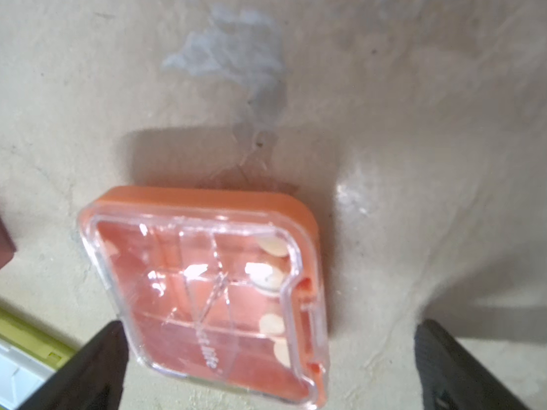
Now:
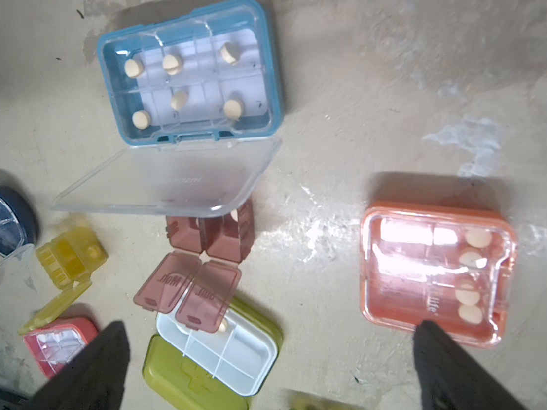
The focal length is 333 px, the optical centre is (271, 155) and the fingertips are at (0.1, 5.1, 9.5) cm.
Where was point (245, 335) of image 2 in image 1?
[36, 379]
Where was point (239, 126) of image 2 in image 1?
out of view
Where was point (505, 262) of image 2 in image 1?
[303, 285]
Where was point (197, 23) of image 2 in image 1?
out of view
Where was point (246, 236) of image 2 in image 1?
out of view
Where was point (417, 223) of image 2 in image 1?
[159, 227]
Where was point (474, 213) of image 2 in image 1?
[250, 201]
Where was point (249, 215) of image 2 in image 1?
out of view
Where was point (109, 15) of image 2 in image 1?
out of view
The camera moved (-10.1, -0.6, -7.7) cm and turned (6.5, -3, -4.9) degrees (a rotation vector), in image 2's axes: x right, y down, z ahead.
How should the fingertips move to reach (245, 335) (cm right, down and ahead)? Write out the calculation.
Same point in image 1: (36, 379)
Lens distortion: small
Corrected for the turn = (36, 379) rotated by (-6.5, 3, 4.9) degrees = (23, 406)
Parallax in x = 23 - 245 = -222 px
Pixels from centre = 23 - 271 = -248 px
Depth = (focal length × move right - pixels from centre × move ahead) / parallax = (333 × (-10.1) - (-248) × (-7.7)) / (-222) = (-3363.3 - 1909.6) / (-222) = -5272.9 / (-222) = 23.8 cm
Right of the camera ≈ -1.9 cm
Down from the camera ≈ 12.1 cm
Offset = (right, down, depth) - fingertips = (-1.9, 12.1, 23.8) - (0.1, 5.1, 9.5) = (-2.0, 7.0, 14.3) cm
If I closed now, would that point be between the fingertips? no
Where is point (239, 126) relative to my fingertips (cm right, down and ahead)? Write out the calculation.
Same point in image 1: out of view, so can't triangulate
Depth ≈ 19.1 cm
Right of the camera ≈ -1.8 cm
Down from the camera ≈ -1.5 cm
Offset = (right, down, depth) - fingertips = (-1.8, -1.5, 19.1) - (0.1, 5.1, 9.5) = (-1.9, -6.6, 9.6) cm
If I closed now, would that point be between the fingertips? no
